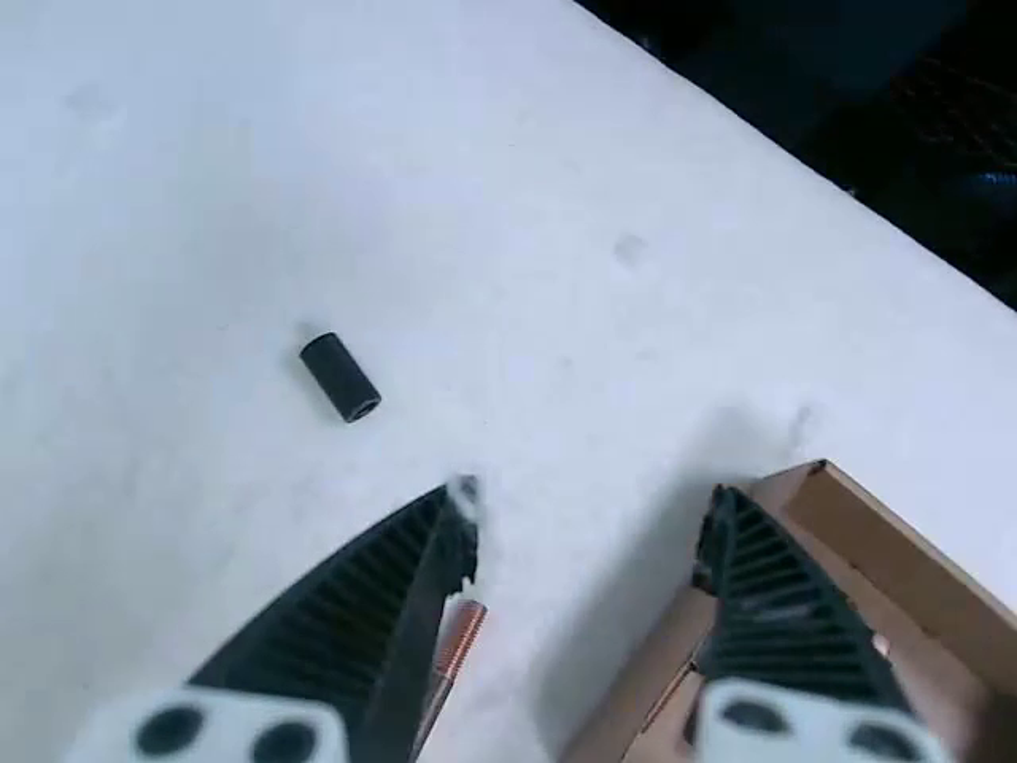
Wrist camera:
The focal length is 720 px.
**Question:** How distant is the bolt at column 458, row 638 from the box at column 865, row 580?
**Answer:** 15.9 cm

**Question:** Find the true width of the sleeve at column 337, row 377.
**Answer:** 1.6 cm

**Question:** The sleeve at column 337, row 377 — how long is it?
**Answer:** 3.5 cm

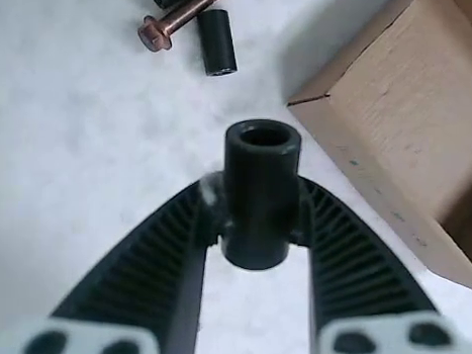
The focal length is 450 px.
**Question:** How distant is the upright black sleeve at column 262, row 167 from the copper bolt at column 194, row 3?
**Answer:** 15.7 cm

**Question:** Find the true width of the upright black sleeve at column 262, row 167.
**Answer:** 2.0 cm

**Question:** The upright black sleeve at column 262, row 167 — how long is it?
**Answer:** 4.1 cm

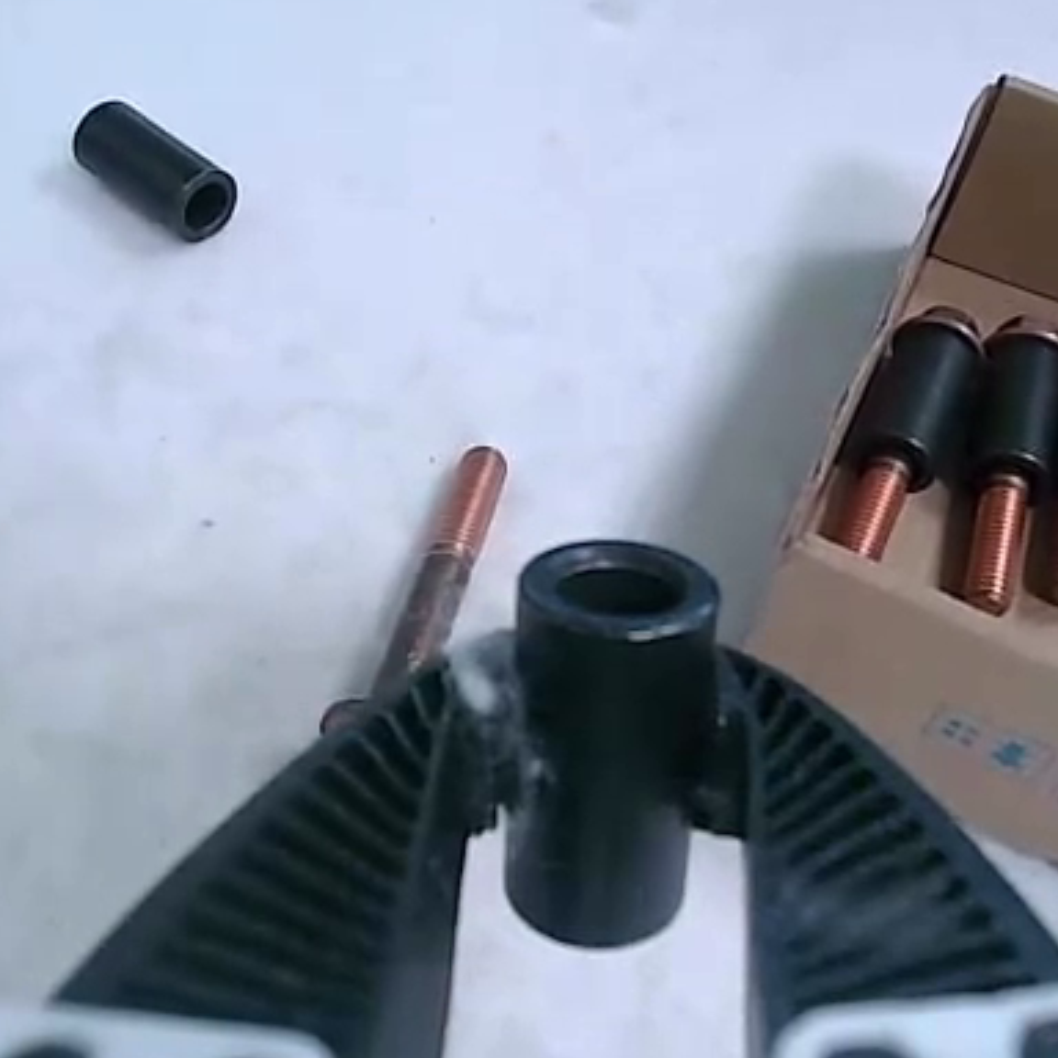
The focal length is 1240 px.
**Question:** Find the true width of the black sleeve at column 615, row 775.
**Answer:** 1.9 cm

**Question:** The black sleeve at column 615, row 775 — how long is it?
**Answer:** 4.2 cm

